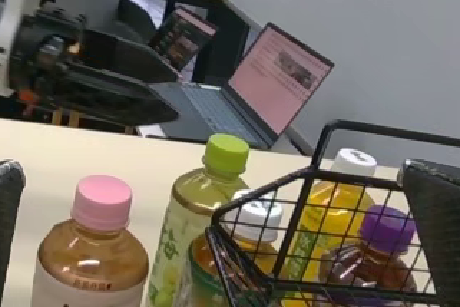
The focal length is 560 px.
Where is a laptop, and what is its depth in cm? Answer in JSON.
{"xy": [280, 73], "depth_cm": 122.3}
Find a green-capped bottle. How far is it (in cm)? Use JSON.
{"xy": [201, 191], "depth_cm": 38.3}
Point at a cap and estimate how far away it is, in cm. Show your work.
Location: (102, 202)
Opposite edges: (97, 230), (106, 175)
Apparent size = √((106 − 97)² + (230 − 175)²) = 56 px
True size ≈ 2.9 cm
Depth = focal length × true size ÷ apparent size = 560 × 2.9 ÷ 56 = 29.0 cm
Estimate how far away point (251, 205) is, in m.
0.313
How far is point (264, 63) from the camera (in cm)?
129.4
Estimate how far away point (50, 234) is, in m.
0.305
